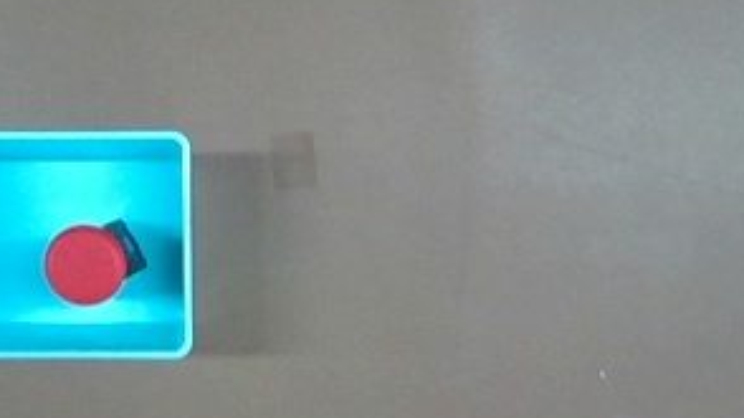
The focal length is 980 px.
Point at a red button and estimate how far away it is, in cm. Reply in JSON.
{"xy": [84, 264], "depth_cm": 46.3}
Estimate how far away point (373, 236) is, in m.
0.539
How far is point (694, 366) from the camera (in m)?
0.552
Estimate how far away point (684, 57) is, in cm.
52.8
